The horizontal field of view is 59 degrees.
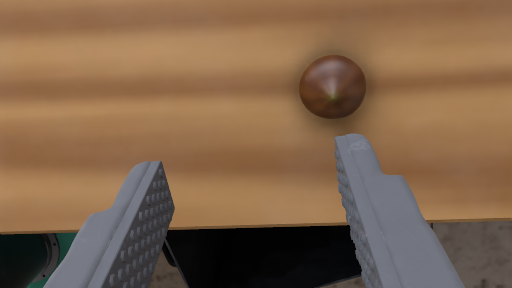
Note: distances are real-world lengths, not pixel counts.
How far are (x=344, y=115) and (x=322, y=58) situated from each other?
0.031 meters

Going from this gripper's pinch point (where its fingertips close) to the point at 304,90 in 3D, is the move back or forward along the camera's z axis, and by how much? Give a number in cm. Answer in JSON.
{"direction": "forward", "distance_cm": 7.1}

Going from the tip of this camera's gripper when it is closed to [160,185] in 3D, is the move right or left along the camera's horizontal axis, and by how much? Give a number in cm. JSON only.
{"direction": "left", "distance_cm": 2.9}

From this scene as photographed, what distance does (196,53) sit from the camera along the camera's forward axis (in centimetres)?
23.6

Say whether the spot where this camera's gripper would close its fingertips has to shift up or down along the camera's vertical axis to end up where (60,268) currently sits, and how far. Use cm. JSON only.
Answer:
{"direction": "down", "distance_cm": 1.9}

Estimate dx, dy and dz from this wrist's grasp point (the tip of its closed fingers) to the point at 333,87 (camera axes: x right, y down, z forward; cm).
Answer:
(3.9, -3.7, 6.1)

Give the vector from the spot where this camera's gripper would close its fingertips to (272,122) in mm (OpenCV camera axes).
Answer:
(11, -22, 92)

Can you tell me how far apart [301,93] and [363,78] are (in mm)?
31

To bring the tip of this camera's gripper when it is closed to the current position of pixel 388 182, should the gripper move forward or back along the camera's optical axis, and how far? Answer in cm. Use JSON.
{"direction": "back", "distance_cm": 3.9}

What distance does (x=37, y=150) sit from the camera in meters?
0.259

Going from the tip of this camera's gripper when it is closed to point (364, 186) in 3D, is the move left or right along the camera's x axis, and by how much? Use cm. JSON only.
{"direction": "right", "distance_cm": 2.9}

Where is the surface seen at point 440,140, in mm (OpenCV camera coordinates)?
(99, -2, 241)

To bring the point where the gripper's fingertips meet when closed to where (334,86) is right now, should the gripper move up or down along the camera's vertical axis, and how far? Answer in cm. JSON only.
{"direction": "up", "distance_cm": 3.8}

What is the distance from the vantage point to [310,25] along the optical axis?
0.228 meters

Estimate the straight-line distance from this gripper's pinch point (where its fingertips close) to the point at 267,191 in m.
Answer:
0.106

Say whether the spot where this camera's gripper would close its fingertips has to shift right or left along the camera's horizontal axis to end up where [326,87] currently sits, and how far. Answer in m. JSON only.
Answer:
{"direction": "right", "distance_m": 0.035}

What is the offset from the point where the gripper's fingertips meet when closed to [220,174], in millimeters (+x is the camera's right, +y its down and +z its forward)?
(-19, 7, 103)

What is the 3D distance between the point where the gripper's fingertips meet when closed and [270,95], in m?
0.095

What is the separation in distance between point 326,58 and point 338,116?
3.0 cm

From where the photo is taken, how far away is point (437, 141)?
241mm
